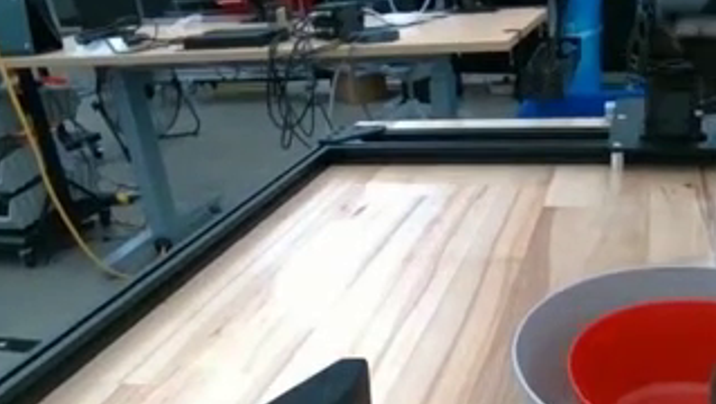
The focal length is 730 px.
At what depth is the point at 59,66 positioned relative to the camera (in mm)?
2824

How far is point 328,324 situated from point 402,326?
5.0 centimetres

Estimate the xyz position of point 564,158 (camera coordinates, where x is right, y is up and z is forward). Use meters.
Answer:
(0.220, 0.047, 0.759)

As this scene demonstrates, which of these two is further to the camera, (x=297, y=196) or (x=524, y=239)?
(x=297, y=196)

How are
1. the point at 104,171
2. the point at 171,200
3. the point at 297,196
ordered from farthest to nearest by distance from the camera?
1. the point at 104,171
2. the point at 171,200
3. the point at 297,196

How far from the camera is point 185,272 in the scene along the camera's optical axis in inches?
22.96

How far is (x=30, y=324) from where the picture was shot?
2.730 metres

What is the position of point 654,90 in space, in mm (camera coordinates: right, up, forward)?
(287, 109, 682)

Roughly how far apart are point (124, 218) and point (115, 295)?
322.1 centimetres

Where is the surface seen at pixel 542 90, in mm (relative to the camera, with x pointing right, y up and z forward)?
(714, 429, 2784)

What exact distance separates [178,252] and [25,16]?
2628mm

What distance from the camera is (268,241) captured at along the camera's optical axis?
2.100 ft

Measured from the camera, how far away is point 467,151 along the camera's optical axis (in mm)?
800

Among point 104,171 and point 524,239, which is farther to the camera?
point 104,171

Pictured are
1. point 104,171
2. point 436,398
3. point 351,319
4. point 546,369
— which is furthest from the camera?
point 104,171

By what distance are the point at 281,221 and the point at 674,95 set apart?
15.48 inches

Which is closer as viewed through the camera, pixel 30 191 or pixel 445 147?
pixel 445 147

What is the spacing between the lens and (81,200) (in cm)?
344.9

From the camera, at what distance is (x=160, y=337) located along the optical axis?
0.492 meters

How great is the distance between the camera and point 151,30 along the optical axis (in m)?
3.184

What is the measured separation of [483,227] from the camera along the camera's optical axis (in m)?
0.614

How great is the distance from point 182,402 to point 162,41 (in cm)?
266.6

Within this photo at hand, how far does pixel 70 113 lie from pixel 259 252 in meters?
3.295
